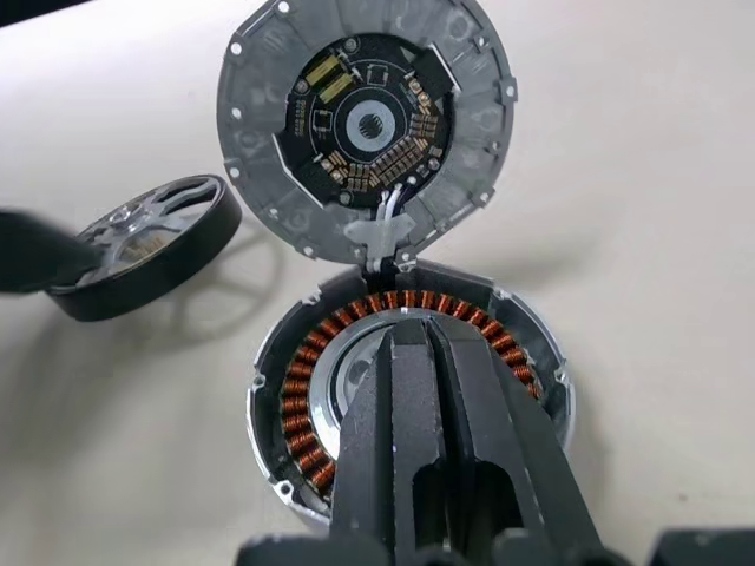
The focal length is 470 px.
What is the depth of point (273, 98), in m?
0.13
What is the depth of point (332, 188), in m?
0.15
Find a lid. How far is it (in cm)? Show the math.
Position in the image: (366, 111)
Edges: (220, 134), (510, 134)
Size in pixels = 510 - 220 = 290 px
Actual size: about 8.8 cm
Distance = focal length * actual size / size in pixels = 470 * 8.8 / 290 = 14.3 cm
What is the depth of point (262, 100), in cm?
12.9
